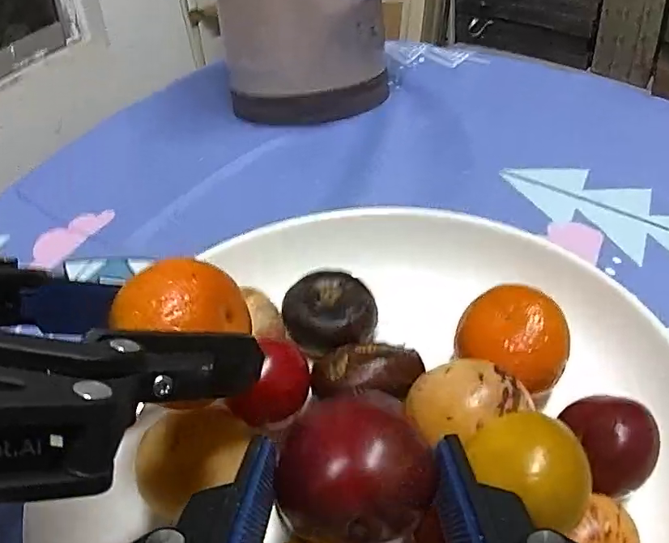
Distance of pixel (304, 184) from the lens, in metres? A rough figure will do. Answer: Close to 0.35 m.
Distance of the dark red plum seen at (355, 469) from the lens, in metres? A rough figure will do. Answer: Close to 0.10 m.
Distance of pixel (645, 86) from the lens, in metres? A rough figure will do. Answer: Close to 1.04 m.
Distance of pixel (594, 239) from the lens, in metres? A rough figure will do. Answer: Close to 0.27 m.
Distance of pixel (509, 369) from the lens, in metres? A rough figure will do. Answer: Close to 0.16 m.
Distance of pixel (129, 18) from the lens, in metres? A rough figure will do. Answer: Close to 1.21 m.
